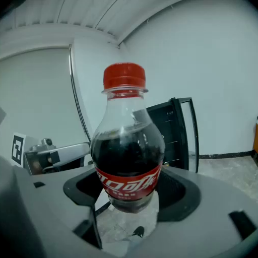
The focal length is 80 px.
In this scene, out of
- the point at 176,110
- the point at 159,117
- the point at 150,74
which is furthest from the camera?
the point at 150,74

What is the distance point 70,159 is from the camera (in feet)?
0.354

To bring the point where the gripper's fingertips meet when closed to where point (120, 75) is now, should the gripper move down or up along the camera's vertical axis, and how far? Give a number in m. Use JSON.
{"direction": "up", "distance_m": 0.082}

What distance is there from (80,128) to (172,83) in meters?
1.498

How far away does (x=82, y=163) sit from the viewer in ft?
0.525

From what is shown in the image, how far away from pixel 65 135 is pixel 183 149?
4.288 feet

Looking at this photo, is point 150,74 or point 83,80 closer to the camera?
point 83,80

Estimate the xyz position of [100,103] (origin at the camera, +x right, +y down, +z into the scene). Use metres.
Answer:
(-0.355, -0.316, 0.891)

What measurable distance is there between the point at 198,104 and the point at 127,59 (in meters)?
1.596

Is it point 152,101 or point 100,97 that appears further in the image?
point 152,101

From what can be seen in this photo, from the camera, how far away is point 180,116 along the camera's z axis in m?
0.525

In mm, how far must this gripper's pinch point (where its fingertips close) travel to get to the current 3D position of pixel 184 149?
681

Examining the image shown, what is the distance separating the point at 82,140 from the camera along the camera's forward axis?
3.096ft

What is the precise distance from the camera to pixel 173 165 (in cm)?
79.6

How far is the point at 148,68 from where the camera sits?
1116 millimetres

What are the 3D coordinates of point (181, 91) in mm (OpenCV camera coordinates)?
(779, -551, 924)

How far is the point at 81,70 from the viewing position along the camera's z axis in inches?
29.08

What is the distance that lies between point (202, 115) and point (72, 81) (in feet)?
6.358

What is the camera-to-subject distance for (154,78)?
1.118m

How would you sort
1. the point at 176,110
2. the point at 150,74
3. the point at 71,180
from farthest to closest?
the point at 150,74, the point at 176,110, the point at 71,180

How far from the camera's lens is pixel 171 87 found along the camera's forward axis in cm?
100.3

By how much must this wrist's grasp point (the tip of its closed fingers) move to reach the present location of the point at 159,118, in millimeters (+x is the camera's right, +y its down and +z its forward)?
(315, -165, 647)

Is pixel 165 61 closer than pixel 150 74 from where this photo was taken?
Yes

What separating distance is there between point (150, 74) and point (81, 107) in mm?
1231

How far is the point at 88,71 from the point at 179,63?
1.282m

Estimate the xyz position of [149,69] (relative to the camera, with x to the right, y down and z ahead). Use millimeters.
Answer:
(345, -1055, 1114)

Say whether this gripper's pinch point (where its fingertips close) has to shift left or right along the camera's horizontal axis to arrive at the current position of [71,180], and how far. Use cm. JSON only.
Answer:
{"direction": "left", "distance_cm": 4.0}
